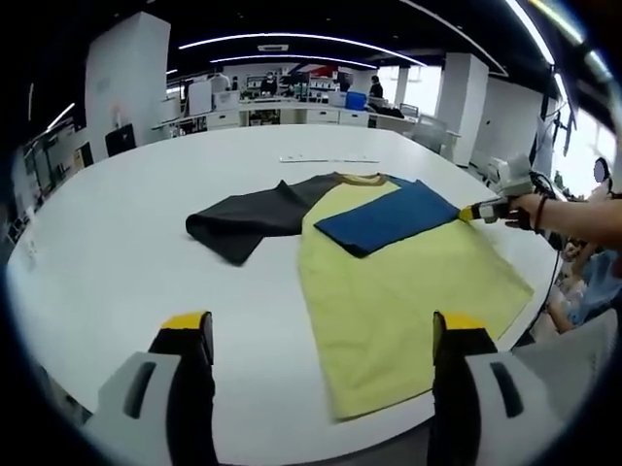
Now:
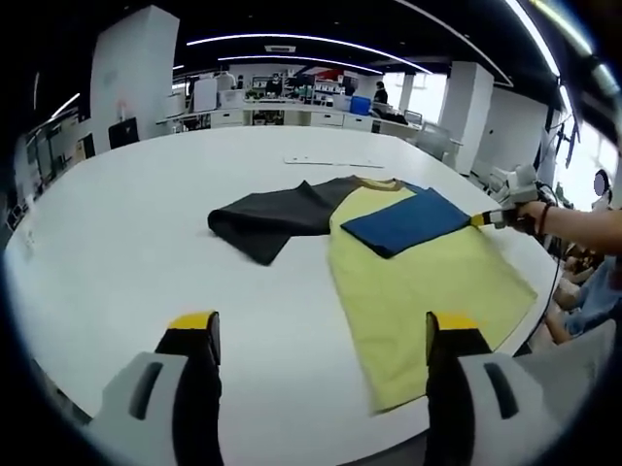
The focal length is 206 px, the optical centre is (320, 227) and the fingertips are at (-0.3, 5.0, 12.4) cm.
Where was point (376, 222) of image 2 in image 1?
[351, 220]
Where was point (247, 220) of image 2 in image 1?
[221, 224]
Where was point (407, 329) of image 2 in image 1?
[382, 332]
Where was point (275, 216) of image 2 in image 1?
[249, 217]
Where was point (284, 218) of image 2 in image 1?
[257, 220]
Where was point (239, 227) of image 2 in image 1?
[214, 231]
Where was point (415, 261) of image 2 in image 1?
[393, 259]
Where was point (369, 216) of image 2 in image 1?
[346, 213]
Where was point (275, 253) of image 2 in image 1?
[247, 255]
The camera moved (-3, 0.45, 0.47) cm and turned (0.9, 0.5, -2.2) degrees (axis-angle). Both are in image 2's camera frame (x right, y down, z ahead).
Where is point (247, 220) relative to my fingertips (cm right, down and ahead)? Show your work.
In image 1: (221, 224)
Lens distortion: too large to triangulate
Estimated depth ≈ 26.9 cm
Right of the camera ≈ -10.0 cm
Down from the camera ≈ -1.0 cm
Offset = (right, down, depth) - fingertips = (-10.0, -1.0, 26.9) - (-0.3, 5.0, 12.4) = (-9.7, -6.0, 14.5) cm
Between the fingers? no
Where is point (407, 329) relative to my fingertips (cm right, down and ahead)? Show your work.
In image 1: (382, 332)
Lens distortion: too large to triangulate
Estimated depth ≈ 18.1 cm
Right of the camera ≈ 9.1 cm
Down from the camera ≈ 10.6 cm
Offset = (right, down, depth) - fingertips = (9.1, 10.6, 18.1) - (-0.3, 5.0, 12.4) = (9.4, 5.6, 5.7) cm
Between the fingers? no
